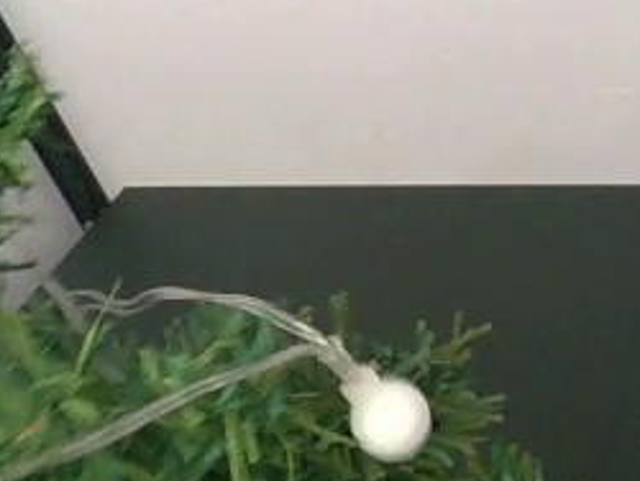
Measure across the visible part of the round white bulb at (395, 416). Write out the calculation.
Physical size: about 1.6 cm
Edges: (350, 423), (429, 412)
Size in pixels = sqrt((429 - 350)^2 + (423 - 412)^2) = 80 px
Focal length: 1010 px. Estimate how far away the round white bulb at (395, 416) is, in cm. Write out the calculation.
Distance from the camera = focal length * physical size / size in pixels = 1010 * 1.6 / 80 = 20.2 cm
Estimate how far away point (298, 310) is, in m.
0.75
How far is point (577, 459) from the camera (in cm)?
57.4
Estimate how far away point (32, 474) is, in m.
0.17
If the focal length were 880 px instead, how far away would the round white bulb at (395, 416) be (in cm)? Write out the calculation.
Distance from the camera = focal length * physical size / size in pixels = 880 * 1.6 / 80 = 17.6 cm
